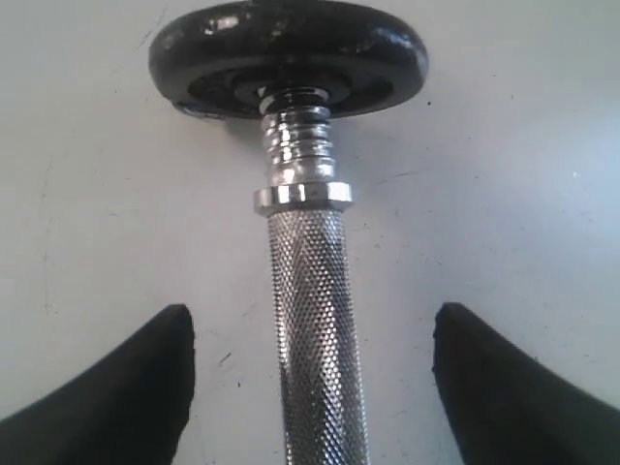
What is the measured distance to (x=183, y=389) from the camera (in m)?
0.109

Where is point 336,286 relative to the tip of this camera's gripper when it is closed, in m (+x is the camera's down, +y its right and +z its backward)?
(-0.011, 0.006, -0.012)

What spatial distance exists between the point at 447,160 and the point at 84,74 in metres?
0.169

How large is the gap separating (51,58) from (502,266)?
220 millimetres

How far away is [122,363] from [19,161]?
0.120m

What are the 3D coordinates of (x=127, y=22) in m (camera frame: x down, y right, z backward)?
(-0.078, -0.075, -0.201)

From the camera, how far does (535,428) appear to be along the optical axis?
0.071 metres

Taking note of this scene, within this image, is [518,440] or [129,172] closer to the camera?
[518,440]

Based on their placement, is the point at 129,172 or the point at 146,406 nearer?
the point at 146,406

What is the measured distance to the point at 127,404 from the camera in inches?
3.18

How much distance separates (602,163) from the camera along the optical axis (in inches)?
11.04

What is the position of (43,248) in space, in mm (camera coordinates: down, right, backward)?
(13, -93, -169)

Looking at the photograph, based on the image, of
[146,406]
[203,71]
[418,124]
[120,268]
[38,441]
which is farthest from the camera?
[418,124]

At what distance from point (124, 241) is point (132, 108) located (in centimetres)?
5.4

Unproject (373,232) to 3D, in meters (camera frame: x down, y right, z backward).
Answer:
(0.010, 0.030, -0.217)

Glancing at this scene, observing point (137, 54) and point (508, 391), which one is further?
point (137, 54)

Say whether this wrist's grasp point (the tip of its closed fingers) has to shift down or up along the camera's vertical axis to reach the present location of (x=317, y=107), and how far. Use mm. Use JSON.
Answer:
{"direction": "up", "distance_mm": 63}

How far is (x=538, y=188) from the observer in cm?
25.9

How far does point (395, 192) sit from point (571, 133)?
0.127 meters

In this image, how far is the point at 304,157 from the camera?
0.447 feet

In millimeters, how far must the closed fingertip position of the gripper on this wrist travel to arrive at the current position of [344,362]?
13

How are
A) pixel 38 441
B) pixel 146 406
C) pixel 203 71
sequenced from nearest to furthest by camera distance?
pixel 38 441
pixel 146 406
pixel 203 71

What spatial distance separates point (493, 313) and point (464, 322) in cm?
14.0

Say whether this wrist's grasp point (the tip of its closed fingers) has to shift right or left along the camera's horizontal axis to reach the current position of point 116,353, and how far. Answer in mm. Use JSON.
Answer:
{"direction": "left", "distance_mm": 38}

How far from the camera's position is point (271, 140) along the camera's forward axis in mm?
142

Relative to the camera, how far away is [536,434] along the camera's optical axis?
2.80 inches

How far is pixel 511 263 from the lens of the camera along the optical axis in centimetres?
24.0
